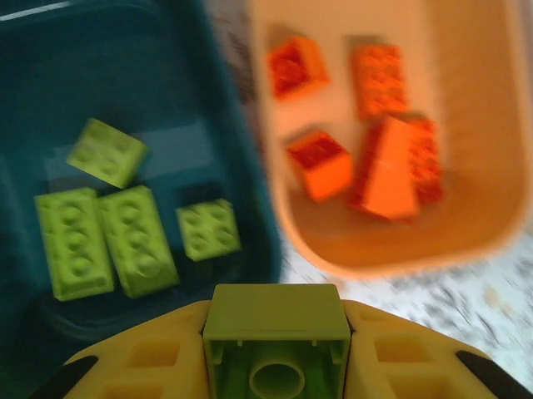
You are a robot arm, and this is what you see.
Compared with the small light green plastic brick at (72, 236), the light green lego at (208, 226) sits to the right in the photo.
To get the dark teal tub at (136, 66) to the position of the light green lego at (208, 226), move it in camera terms 5.2cm right, 10.8cm down and 1.3cm back.
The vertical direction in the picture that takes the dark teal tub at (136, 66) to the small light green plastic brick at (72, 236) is down.
